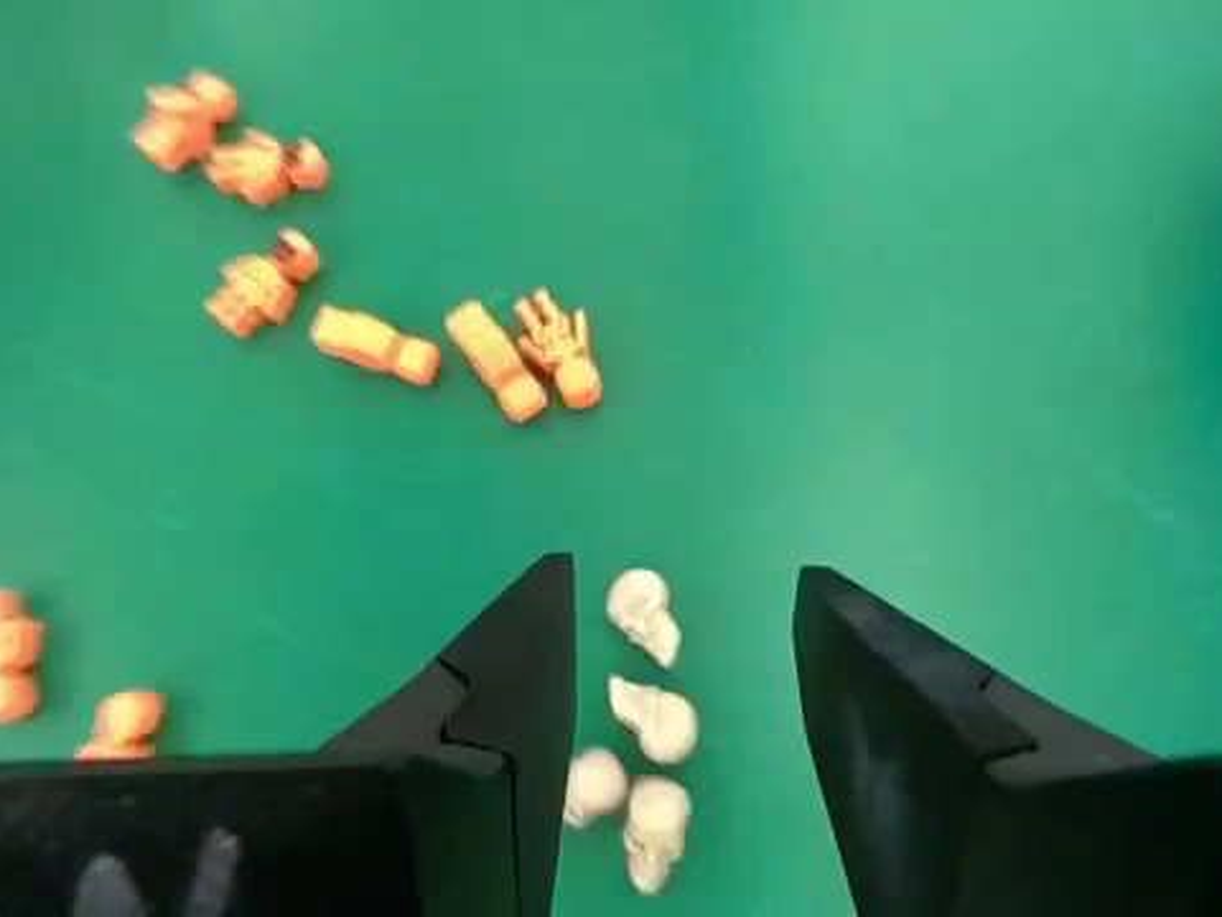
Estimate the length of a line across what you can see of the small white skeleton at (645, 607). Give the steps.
Actual size ≈ 2.2 cm
Edges: (615, 581), (678, 636)
Apparent size = √((678 - 615)² + (636 - 581)²) = 84 px
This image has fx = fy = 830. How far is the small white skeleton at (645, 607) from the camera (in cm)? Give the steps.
Distance from the camera = focal length · actual size / apparent size = 830 · 2.2 / 84 = 21.7 cm
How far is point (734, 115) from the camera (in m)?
0.260
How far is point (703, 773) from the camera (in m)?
0.208
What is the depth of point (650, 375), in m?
0.240
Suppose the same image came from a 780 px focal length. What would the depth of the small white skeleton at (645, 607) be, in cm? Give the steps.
Distance from the camera = focal length · actual size / apparent size = 780 · 2.2 / 84 = 20.4 cm
